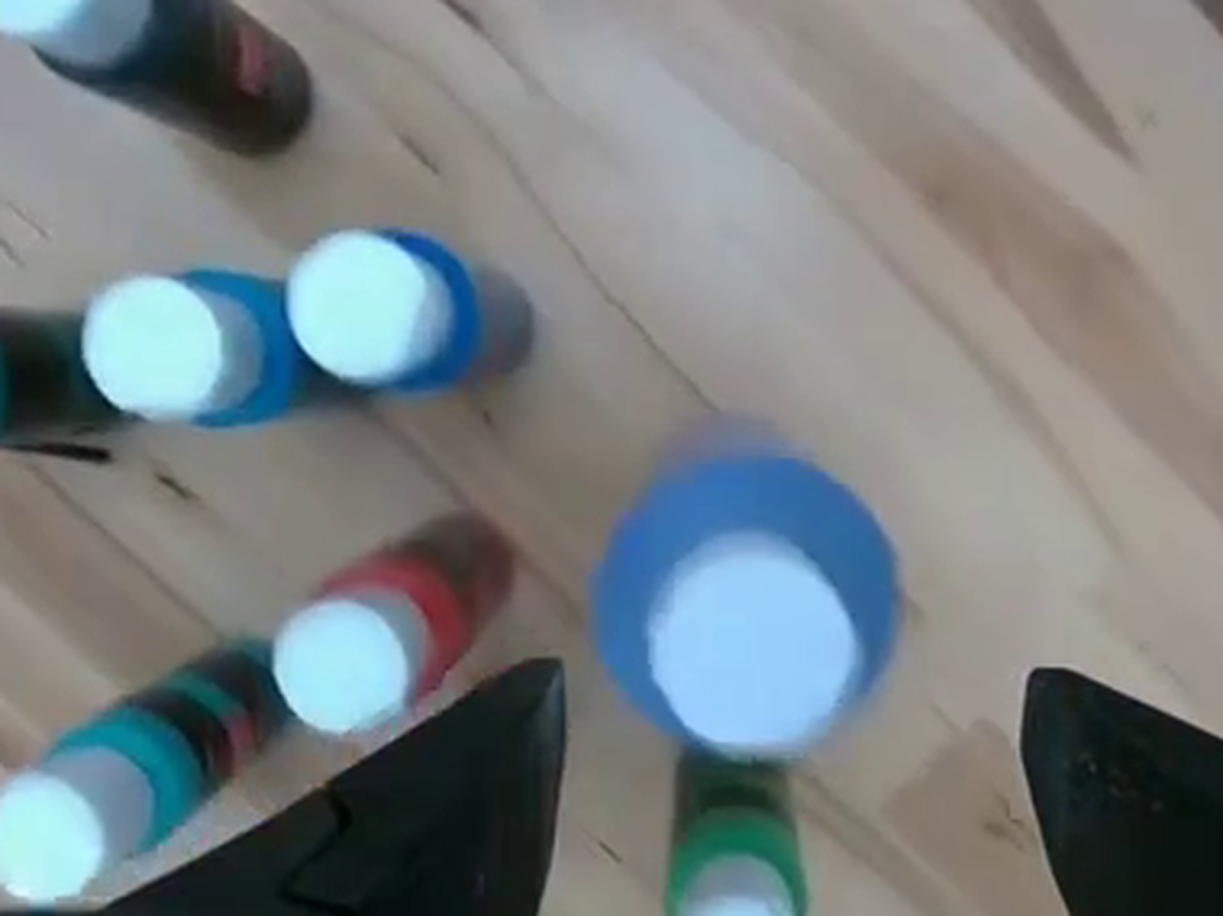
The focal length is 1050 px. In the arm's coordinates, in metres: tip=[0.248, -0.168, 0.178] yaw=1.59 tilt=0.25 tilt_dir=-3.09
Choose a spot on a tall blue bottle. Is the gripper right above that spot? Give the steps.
Tall blue bottle: pixel (740, 607)
Where the gripper would land: (784, 636)
Error right in the image ≈ -0.006 m
Error up in the image ≈ 0.003 m
Image right, in the arm's axes = (cos(yaw), sin(yaw)) = (cos(1.59), sin(1.59)) = (-0.019, 1.000)
Image up, in the arm's axes = (-sin(yaw), cos(yaw)) = (-1.000, -0.019)
Move = error right × image right + error up × image up = -0.006 × (-0.019, 1.000) + 0.003 × (-1.000, -0.019) = (-0.003, -0.006) m
New position = tip + move = (0.248, -0.168) + (-0.003, -0.006) = (0.245, -0.174) m
Length of the move = √((-0.003)² + (-0.006)²) = 0.007 m
Lined up (within 0.02 m)? 0.007 < 0.02, so yes
